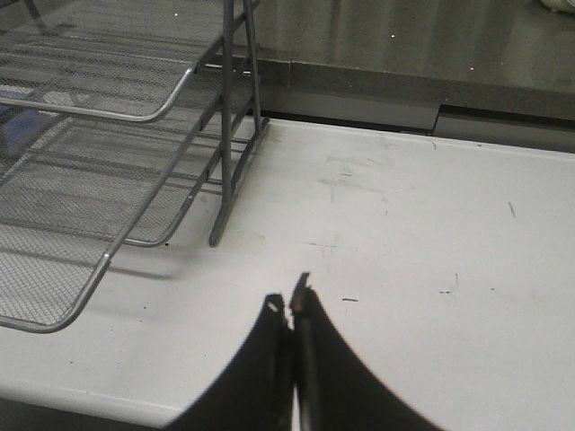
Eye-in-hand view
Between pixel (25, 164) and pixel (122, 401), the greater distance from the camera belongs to pixel (25, 164).
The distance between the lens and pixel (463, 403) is 14 inches.
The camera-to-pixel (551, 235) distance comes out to 20 inches.
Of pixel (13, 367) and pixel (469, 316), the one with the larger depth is pixel (469, 316).
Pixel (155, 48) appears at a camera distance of 19 inches.
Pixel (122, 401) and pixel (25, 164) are 14 inches apart.
